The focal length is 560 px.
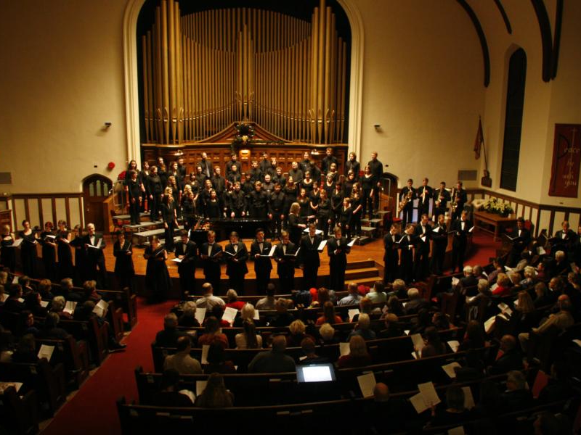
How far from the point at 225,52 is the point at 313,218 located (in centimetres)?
608

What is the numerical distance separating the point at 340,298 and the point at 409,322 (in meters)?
1.98

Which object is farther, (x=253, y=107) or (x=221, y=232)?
(x=253, y=107)

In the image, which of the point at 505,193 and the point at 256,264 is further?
the point at 505,193

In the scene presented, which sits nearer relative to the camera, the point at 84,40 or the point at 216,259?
the point at 216,259

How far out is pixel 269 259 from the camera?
34.7ft

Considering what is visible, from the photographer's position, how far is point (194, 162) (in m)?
16.0

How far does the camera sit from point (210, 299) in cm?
830

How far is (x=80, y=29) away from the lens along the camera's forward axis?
1504 cm

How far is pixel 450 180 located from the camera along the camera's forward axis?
55.8ft

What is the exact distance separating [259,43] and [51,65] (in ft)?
18.6

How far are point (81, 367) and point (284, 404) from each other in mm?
3218

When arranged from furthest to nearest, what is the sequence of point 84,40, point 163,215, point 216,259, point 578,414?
point 84,40 > point 163,215 > point 216,259 > point 578,414

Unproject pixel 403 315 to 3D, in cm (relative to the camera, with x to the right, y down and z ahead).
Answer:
(155, 134, 771)

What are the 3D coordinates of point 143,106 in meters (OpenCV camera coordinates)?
(-4.13, -3.11, 15.83)

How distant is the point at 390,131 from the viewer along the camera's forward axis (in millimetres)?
16533

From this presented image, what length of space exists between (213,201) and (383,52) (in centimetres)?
697

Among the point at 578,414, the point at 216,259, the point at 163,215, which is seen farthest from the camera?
the point at 163,215

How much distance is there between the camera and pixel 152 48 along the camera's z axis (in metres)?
15.4

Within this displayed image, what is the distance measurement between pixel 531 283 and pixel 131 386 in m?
6.32

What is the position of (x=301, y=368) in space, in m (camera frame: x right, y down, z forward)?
(0.11, 1.54, 5.69)

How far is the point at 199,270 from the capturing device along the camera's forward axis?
454 inches

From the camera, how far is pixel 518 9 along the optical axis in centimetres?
1395
